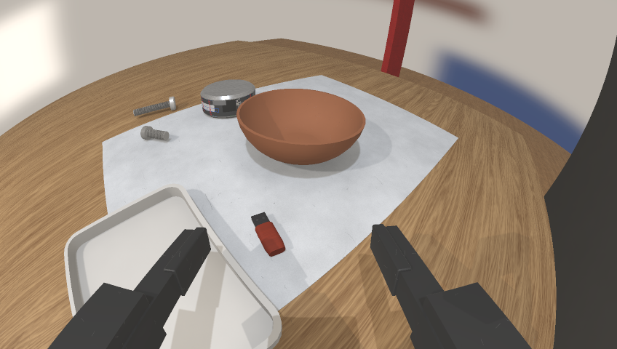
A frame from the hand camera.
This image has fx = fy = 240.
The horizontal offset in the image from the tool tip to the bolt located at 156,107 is 0.230 m to the left.
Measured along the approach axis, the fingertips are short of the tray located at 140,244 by 0.020 m.
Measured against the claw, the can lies left.
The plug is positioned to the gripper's left.
